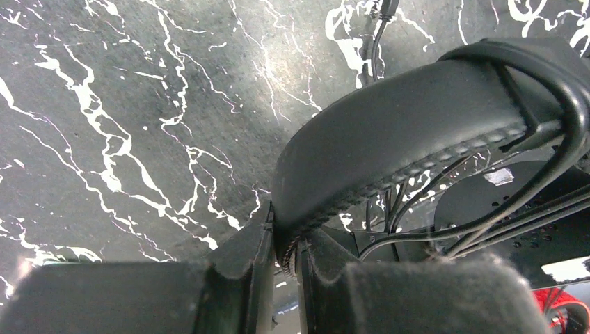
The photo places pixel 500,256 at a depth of 16.7cm.
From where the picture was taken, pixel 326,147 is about 8.6cm away.
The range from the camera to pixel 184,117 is 23.3cm.
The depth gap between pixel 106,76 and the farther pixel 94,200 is 4.7cm.
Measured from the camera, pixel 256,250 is 8.2cm away.
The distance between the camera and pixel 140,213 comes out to 27.0cm.
